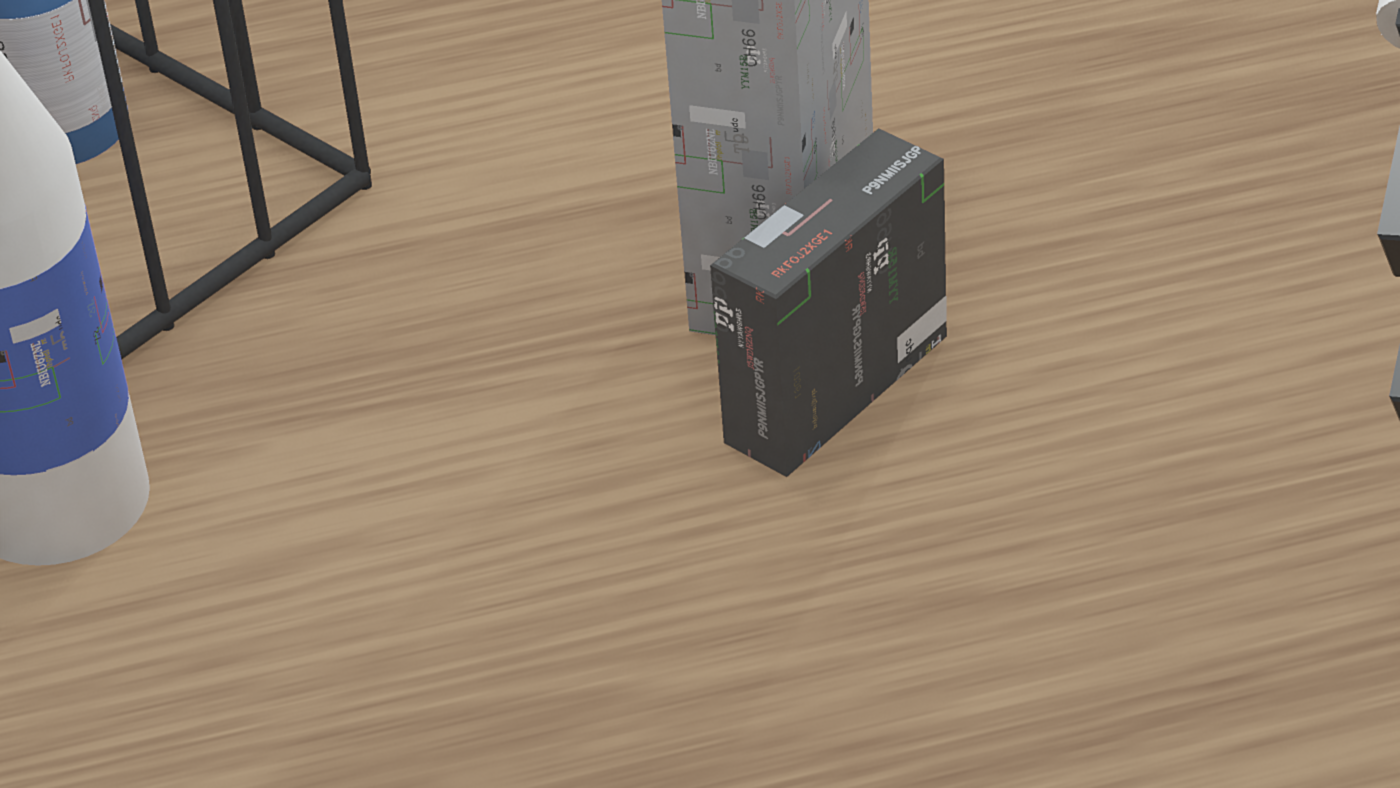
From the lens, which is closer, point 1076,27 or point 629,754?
point 629,754

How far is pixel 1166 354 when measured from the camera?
45.15 inches

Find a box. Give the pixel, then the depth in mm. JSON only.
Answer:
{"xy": [830, 301], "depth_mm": 1089}

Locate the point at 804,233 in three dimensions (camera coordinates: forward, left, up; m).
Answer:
(1.083, -0.032, 0.050)

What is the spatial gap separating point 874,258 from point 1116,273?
11.7cm

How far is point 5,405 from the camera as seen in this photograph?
1.059 metres

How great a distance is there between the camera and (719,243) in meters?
1.137

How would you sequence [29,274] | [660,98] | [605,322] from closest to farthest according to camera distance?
[29,274] → [605,322] → [660,98]

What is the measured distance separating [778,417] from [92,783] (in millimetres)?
240

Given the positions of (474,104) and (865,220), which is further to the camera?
(474,104)

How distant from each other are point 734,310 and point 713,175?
5.8 cm

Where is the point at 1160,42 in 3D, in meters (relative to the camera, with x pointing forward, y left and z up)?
(1.270, -0.168, 0.128)

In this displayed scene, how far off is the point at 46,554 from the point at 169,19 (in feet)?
0.943

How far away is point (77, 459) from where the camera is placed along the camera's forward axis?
108.2cm

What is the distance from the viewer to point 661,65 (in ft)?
4.191

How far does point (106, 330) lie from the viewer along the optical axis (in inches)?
42.26

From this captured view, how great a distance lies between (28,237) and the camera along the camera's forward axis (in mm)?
1022

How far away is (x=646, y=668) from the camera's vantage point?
1.058 meters
